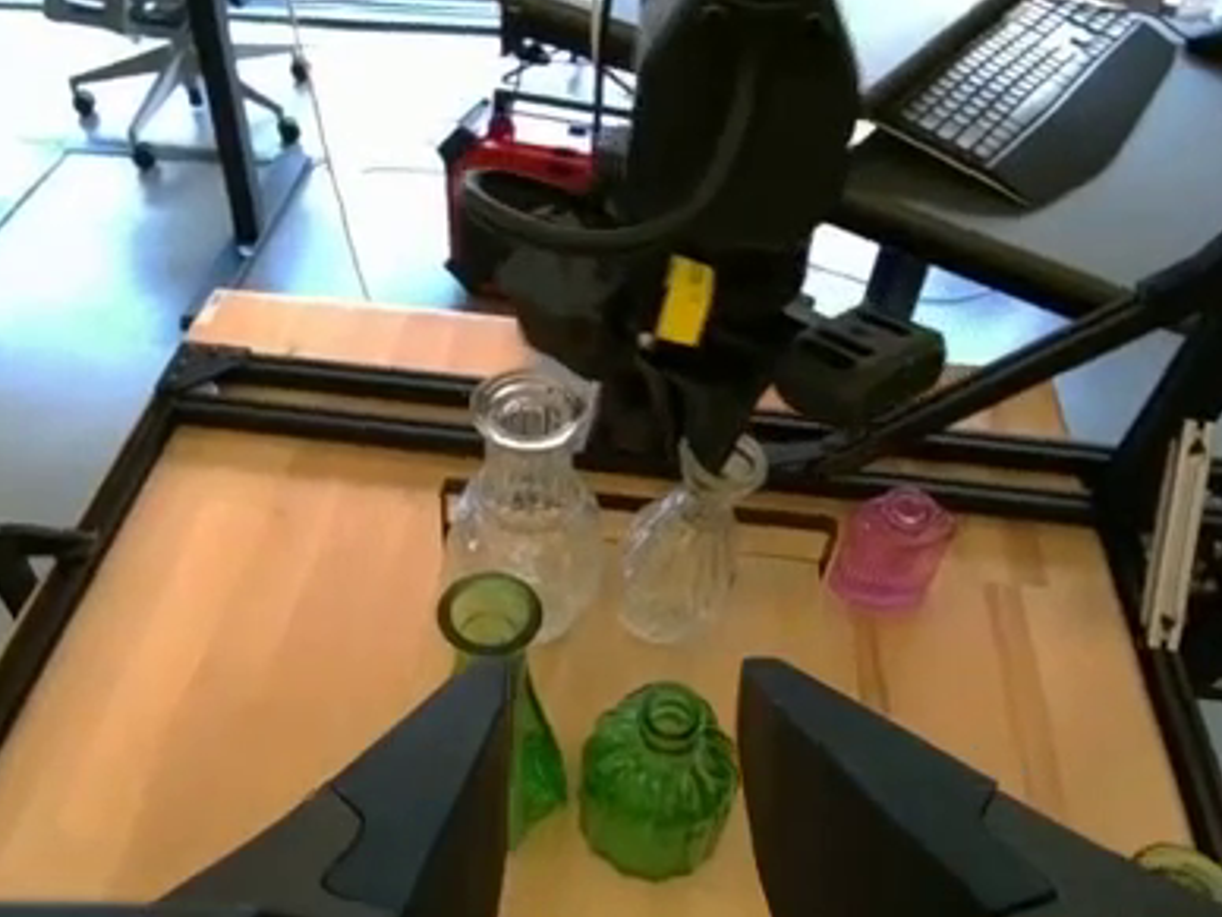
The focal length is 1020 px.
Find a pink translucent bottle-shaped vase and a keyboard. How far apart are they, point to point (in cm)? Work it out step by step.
Pink translucent bottle-shaped vase: at (899, 524), depth ≈ 65.7 cm
Keyboard: at (1025, 115), depth ≈ 97.6 cm
Gap in the image plane ≈ 46.1 cm
Depth gap = 97.6 − 65.7 = 31.9 cm
Straight-line distance = √(gap in the image plane² + depth gap²) = √(46.1² + 31.9²) = 56.1 cm
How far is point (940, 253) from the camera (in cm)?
90.9
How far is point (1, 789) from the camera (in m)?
0.60
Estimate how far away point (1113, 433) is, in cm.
84.7
